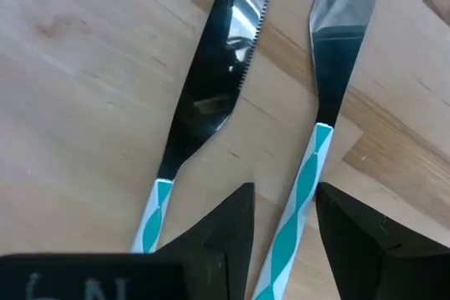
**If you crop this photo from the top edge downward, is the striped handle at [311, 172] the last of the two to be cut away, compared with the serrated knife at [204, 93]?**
yes

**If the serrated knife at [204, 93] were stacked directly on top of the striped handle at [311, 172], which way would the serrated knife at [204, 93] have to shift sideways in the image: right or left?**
right

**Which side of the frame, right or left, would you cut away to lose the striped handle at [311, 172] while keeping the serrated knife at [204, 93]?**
right

